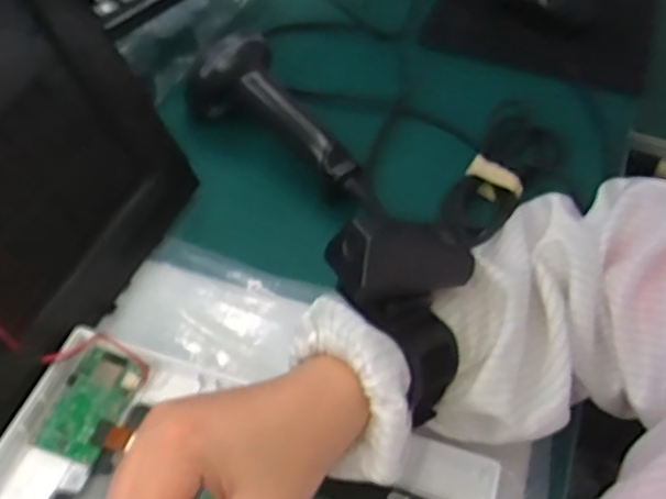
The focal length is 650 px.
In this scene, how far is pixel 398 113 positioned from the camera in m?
0.54

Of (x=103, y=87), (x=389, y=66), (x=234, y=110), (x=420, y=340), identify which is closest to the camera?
(x=420, y=340)

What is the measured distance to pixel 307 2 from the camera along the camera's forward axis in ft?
2.10

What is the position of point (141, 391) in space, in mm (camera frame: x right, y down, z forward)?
(-110, 82, 375)

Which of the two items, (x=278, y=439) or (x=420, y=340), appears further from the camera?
(x=420, y=340)

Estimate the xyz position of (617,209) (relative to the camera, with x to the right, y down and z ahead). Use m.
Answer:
(0.144, -0.020, 0.332)

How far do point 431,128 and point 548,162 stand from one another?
0.318ft

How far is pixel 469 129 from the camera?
1.729ft

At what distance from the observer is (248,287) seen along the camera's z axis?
425 millimetres

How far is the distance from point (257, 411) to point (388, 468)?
0.06 meters

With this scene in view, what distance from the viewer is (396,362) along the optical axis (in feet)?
0.92

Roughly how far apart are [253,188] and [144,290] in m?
0.13

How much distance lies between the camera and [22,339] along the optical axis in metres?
0.36

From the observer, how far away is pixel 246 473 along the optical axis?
24.6 centimetres

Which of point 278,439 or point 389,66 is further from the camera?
point 389,66

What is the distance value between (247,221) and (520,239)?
0.23 metres

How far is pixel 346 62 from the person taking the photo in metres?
0.56

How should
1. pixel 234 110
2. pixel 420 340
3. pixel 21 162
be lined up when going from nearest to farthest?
pixel 420 340, pixel 21 162, pixel 234 110

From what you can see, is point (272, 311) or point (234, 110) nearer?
point (272, 311)

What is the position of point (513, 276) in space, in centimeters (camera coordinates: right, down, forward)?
(8.9, 1.3, 32.0)

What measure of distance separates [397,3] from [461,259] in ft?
1.34

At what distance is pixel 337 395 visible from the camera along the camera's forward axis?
0.28 meters

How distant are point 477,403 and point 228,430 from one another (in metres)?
0.12
